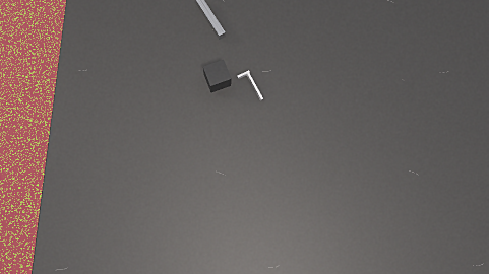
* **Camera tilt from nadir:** 12°
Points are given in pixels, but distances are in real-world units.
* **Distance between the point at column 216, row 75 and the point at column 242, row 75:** 42 mm
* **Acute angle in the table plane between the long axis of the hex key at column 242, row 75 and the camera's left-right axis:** 63°
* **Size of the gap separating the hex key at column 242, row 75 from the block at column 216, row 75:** 12 mm
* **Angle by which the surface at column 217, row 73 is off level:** 0°
